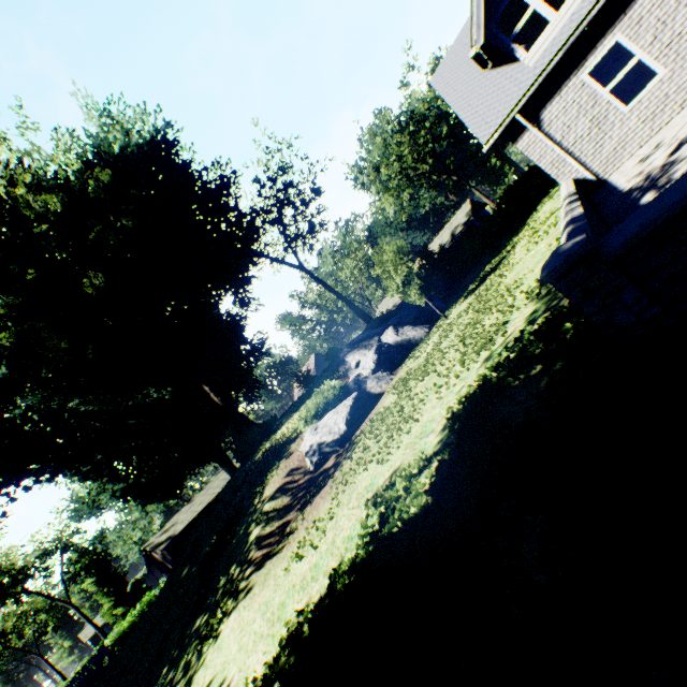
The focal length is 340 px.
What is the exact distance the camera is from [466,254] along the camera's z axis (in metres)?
33.6

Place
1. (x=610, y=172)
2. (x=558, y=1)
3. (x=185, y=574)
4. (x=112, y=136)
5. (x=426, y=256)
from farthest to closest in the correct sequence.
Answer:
1. (x=426, y=256)
2. (x=112, y=136)
3. (x=185, y=574)
4. (x=558, y=1)
5. (x=610, y=172)

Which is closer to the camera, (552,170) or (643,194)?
(643,194)

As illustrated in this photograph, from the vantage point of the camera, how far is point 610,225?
625 cm

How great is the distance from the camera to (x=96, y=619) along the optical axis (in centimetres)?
7712

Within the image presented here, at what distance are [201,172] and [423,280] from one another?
81.6 ft

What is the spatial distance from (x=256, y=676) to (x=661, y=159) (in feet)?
37.6

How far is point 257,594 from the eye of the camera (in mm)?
7270

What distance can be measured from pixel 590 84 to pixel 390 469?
11556mm

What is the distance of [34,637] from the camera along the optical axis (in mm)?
60750

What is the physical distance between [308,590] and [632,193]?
364 inches

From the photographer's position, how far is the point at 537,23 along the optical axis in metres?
14.5

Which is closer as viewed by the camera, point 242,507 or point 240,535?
point 240,535

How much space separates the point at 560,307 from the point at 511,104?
28.3 ft

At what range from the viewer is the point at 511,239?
20.9 metres

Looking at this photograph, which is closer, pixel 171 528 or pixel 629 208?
pixel 629 208

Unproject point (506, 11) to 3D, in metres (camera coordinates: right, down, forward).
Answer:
(6.55, -13.39, 13.84)

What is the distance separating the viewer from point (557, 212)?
523 inches

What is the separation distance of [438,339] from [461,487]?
10190mm

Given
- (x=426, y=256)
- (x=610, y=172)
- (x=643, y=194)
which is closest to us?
(x=643, y=194)

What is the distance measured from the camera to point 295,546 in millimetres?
7496

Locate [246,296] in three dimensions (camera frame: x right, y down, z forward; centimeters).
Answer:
(-1062, -511, 3756)

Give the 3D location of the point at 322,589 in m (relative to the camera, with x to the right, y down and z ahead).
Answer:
(-0.31, 3.61, 5.03)
